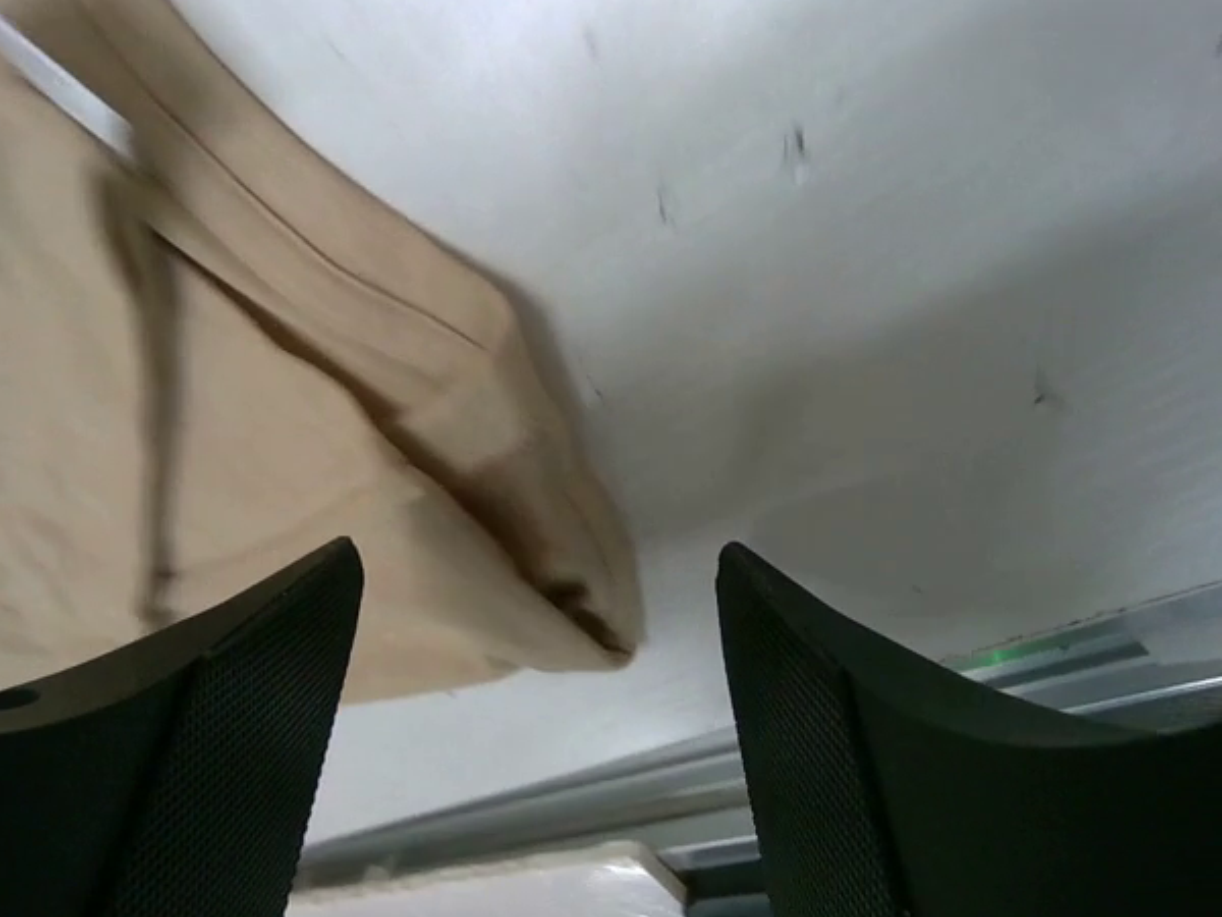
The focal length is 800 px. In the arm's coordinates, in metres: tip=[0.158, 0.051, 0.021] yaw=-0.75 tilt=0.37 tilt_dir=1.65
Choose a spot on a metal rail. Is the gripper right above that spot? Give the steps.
Metal rail: at (709, 785)
Where the gripper would land: (562, 503)
Offset right in the image: about 0.039 m
Offset up in the image: about -0.088 m
Image right, in the arm's axes = (cos(yaw), sin(yaw)) = (cos(-0.75), sin(-0.75)) = (0.732, -0.682)
Image up, in the arm's axes = (-sin(yaw), cos(yaw)) = (0.682, 0.732)
Move = offset right * image right + offset up * image up = 0.039 * (0.732, -0.682) + (-0.088) * (0.682, 0.732) = (-0.031, -0.091) m
Goal = tip + move = (0.158, 0.051) + (-0.031, -0.091) = (0.127, -0.040) m
Distance to move = sqrt((-0.031)^2 + (-0.091)^2) = 0.096 m
Lined up (within 0.02 m)? 0.096 >= 0.02, so no
